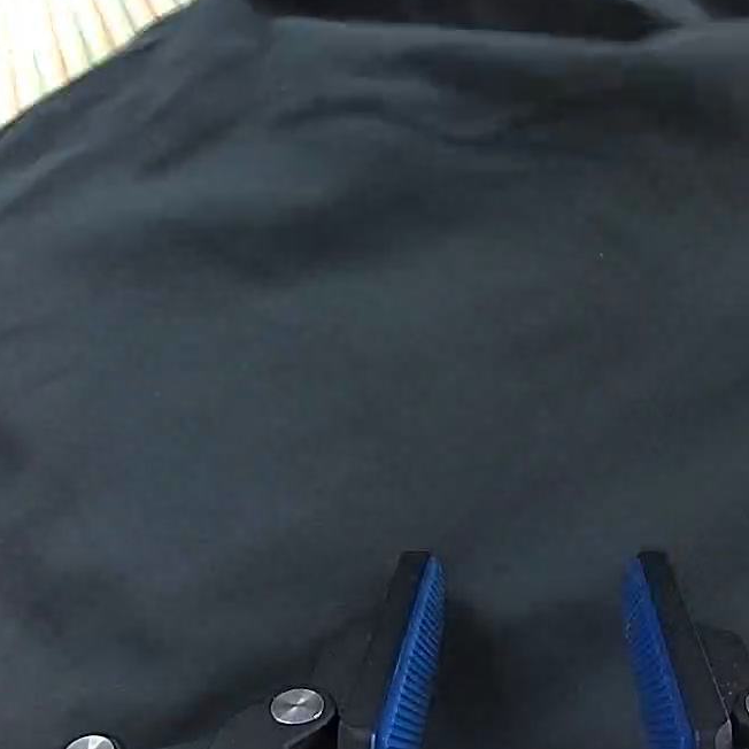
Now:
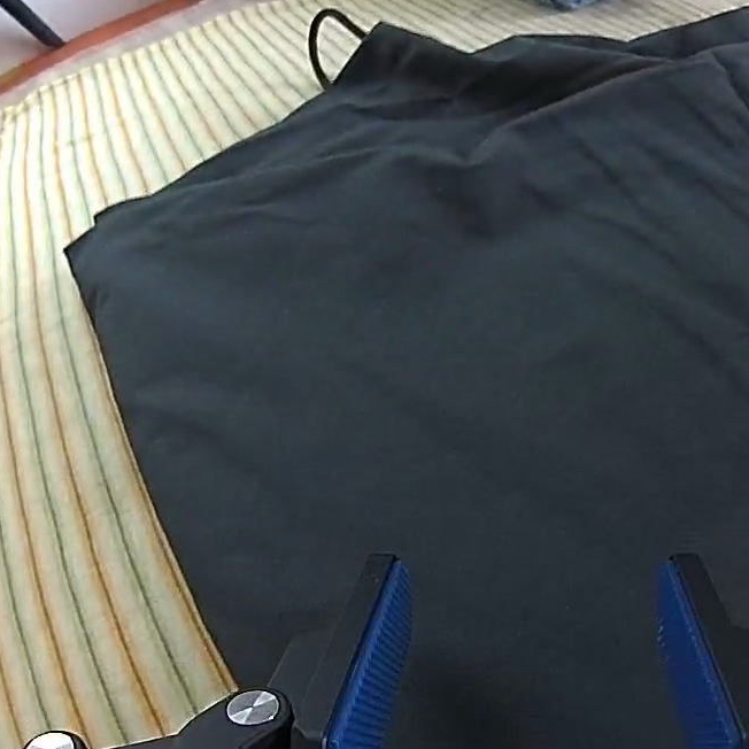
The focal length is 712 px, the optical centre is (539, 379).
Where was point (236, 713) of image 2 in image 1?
on the gripper
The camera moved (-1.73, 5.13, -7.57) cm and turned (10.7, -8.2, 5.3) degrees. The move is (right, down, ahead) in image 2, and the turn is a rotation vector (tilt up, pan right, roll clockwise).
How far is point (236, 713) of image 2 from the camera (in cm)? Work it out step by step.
Same point in image 1: it moves with the camera, so can't triangulate
Estimated depth ~ 7.2 cm
